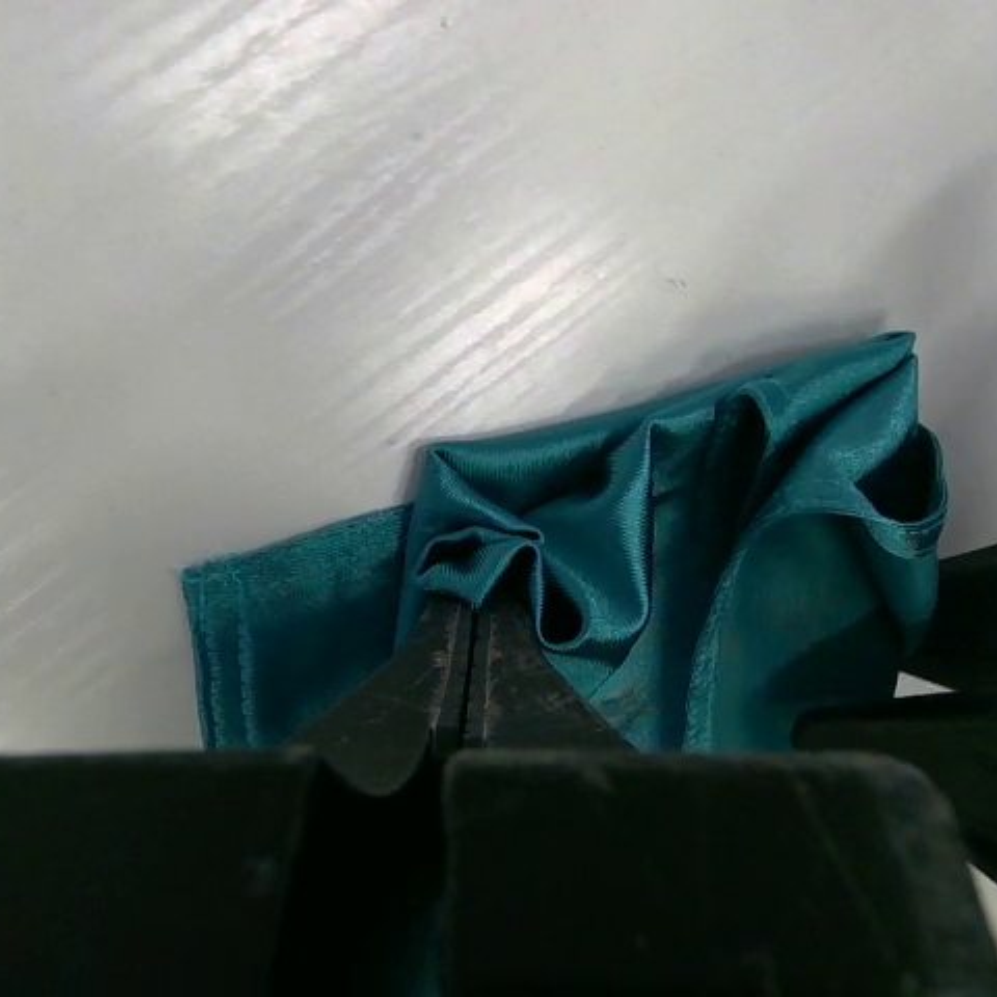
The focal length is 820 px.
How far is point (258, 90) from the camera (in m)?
0.115
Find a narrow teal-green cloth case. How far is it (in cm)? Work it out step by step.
Location: (721, 545)
Edge pixels: (197, 697), (943, 515)
Span in the image = √((943 − 197)² + (697 − 515)²) = 768 px
Real span ≈ 15.7 cm
Distance = focal length × real span / span in the image = 820 × 15.7 / 768 = 16.8 cm
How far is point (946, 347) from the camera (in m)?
0.204
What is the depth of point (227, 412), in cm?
12.8
